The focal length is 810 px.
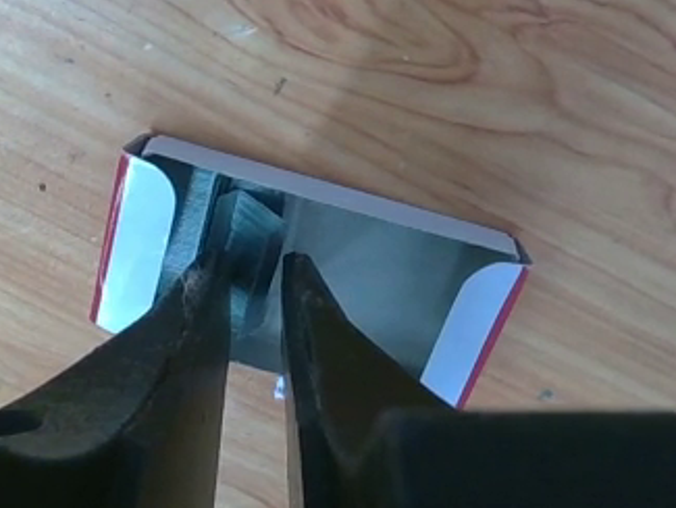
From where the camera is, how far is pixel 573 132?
13.6cm

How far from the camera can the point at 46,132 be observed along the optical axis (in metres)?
0.14

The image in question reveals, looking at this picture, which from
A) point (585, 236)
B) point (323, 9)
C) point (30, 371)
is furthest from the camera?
point (30, 371)

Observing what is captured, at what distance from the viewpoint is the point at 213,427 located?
122mm

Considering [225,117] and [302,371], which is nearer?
[302,371]

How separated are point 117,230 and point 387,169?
50 millimetres

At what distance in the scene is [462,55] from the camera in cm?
13.0

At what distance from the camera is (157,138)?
5.55 inches

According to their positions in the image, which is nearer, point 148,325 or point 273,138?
point 148,325

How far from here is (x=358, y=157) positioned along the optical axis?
14.1 cm

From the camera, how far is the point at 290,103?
136mm

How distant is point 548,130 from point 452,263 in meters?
0.03

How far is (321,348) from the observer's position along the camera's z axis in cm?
9.9

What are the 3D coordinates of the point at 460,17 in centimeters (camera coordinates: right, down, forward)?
(1.9, -3.7, 12.7)

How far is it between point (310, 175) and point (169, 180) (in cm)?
2.5

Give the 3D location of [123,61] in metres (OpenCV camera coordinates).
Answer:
(-0.037, -0.033, 0.134)

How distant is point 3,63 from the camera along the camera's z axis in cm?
13.5

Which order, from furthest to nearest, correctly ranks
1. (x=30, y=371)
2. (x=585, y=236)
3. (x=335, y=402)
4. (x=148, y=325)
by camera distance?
(x=30, y=371) > (x=585, y=236) > (x=148, y=325) > (x=335, y=402)

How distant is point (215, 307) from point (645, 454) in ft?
0.31

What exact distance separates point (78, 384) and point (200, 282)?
41 mm

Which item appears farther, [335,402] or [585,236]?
[585,236]

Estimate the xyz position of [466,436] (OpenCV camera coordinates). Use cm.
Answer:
(0.5, 0.7, 3.5)

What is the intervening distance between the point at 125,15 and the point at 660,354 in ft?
0.38
